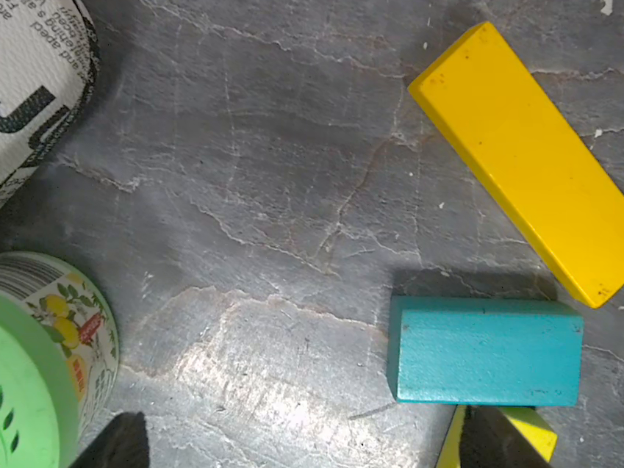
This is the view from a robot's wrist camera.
Query: please estimate depth for pixel (31,87)
In m, please.
Result: 0.123 meters
Query: what is distance between pixel (176,447) and pixel (375,193)
In m, please.
Result: 0.107 meters
Query: What's the depth of pixel (375,193) in this frame? In m, please.
Result: 0.170 meters
Query: Estimate how far pixel (420,138) lies from pixel (412,411) in the physical scene. In m, please.
Result: 0.090 meters
